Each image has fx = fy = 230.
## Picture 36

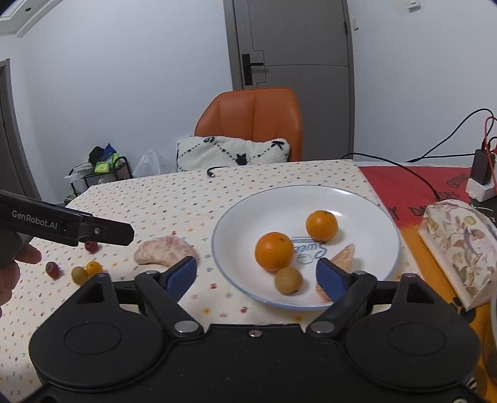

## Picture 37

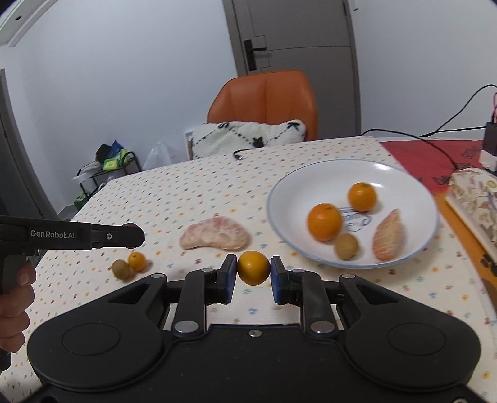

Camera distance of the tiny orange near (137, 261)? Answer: approximately 25.9cm
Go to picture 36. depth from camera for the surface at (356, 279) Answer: approximately 8.8cm
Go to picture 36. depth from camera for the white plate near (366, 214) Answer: approximately 27.0cm
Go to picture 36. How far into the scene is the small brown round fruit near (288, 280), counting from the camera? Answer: approximately 20.6cm
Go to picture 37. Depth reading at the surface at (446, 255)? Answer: approximately 18.9cm
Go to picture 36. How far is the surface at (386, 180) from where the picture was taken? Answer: approximately 40.8cm
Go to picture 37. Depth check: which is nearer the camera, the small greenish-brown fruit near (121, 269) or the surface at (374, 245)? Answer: the surface at (374, 245)
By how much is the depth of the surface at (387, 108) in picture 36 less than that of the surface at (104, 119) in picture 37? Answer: 56.1cm
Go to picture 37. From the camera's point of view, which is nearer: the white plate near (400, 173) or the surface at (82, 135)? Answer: the white plate near (400, 173)
